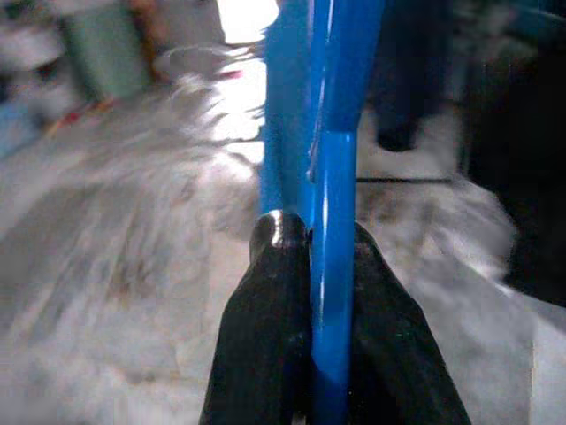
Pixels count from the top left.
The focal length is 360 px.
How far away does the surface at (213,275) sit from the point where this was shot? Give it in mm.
Depth: 1034 mm.
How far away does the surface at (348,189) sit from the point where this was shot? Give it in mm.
Depth: 64 mm.
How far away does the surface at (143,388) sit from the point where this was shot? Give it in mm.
Depth: 813 mm.
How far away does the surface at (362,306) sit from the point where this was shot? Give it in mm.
Depth: 62 mm.
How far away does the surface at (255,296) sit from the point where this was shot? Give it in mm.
Depth: 64 mm.
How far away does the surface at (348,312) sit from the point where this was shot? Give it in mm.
Depth: 60 mm.
